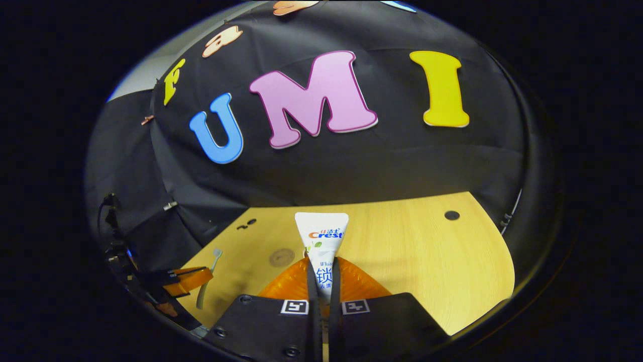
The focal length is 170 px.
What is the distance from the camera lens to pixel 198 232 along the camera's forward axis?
32.36 inches

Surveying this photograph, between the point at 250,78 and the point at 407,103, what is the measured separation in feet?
1.629

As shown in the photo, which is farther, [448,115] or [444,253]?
[448,115]

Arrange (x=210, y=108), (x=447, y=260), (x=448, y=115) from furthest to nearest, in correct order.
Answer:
(x=210, y=108)
(x=448, y=115)
(x=447, y=260)

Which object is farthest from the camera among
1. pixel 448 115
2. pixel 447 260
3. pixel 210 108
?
pixel 210 108

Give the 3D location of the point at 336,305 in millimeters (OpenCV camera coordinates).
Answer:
(8, 75, 65)

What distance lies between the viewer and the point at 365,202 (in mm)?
612

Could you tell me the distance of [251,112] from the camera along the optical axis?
0.460m

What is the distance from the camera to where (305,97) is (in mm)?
404

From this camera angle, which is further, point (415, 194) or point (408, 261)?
point (415, 194)

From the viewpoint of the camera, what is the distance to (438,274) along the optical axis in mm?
230

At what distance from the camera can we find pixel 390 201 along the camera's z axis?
1.893ft

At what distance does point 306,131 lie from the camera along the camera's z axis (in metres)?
0.471

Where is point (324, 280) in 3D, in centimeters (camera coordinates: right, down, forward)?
(0.1, 8.1, 10.2)

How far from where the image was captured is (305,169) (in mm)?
565

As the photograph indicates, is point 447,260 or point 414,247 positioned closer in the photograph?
point 447,260

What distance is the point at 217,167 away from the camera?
0.668 meters

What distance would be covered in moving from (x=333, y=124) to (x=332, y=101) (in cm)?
7.9

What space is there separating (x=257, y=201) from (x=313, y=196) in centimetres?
33.4

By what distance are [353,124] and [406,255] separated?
1.386 ft

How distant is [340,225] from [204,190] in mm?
985

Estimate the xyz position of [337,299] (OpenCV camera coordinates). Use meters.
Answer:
(0.009, 0.075, 0.071)

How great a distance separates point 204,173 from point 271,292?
0.895 m
